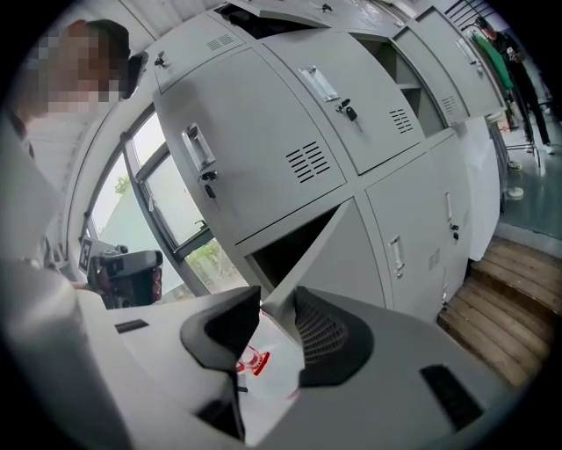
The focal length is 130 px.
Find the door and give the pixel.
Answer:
[344, 239]

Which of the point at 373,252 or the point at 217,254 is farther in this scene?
the point at 217,254

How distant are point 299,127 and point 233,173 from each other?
159 mm

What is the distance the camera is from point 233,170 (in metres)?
0.24

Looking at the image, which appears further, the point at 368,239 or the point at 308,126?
the point at 368,239

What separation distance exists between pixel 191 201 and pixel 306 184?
3.487ft

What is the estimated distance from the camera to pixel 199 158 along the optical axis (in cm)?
23.4

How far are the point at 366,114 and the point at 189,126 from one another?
1.300 ft

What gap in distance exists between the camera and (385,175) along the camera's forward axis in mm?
245

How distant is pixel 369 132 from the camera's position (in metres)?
0.23

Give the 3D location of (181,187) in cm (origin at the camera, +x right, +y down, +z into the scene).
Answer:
(-83.1, -27.4, 93.3)

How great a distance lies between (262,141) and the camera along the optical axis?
0.758 ft

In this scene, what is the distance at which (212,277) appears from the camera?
4.485 ft

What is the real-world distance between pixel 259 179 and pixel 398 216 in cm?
33.9

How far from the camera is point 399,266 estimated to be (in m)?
0.29

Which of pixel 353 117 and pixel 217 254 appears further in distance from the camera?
pixel 217 254

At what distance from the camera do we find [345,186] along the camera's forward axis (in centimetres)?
24.9

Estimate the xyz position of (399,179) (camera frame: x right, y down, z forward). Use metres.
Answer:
(0.288, -0.098, 0.247)
